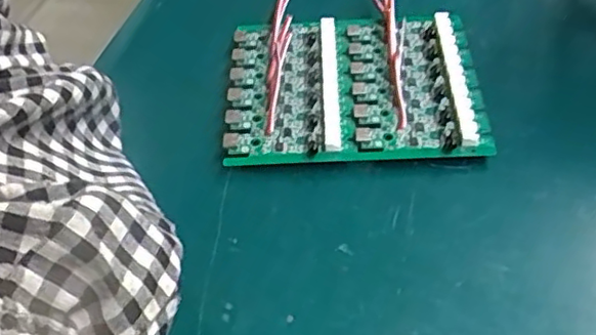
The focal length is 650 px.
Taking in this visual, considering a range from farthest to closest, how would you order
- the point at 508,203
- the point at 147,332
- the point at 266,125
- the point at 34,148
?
1. the point at 266,125
2. the point at 508,203
3. the point at 34,148
4. the point at 147,332

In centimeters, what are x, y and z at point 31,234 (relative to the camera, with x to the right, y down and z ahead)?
(-7.8, 1.9, 18.9)

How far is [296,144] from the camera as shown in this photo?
0.309 metres

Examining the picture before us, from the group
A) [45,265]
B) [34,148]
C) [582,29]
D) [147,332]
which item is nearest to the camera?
[45,265]

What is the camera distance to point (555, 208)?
279mm

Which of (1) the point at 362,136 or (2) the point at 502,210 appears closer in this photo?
(2) the point at 502,210

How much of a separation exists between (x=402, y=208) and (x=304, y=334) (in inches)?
2.85

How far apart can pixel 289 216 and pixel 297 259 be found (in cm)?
2.4

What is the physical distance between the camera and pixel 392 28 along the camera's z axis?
1.165 feet

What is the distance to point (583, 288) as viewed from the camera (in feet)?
0.838

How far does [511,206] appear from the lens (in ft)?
0.919

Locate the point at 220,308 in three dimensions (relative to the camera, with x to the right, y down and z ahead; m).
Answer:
(-0.031, 0.057, 0.264)

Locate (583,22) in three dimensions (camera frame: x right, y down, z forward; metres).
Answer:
(0.162, -0.083, 0.371)

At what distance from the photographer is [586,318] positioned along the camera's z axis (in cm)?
24.8

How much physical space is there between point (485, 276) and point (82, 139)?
0.603ft

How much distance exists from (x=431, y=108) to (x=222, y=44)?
12.6 centimetres

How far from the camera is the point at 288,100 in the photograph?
329mm

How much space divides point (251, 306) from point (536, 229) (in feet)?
0.399

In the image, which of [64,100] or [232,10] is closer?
[64,100]

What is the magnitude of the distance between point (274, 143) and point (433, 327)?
0.372 feet

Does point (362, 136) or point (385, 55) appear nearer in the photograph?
point (362, 136)

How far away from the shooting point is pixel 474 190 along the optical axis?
0.291m

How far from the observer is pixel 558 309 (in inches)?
9.89
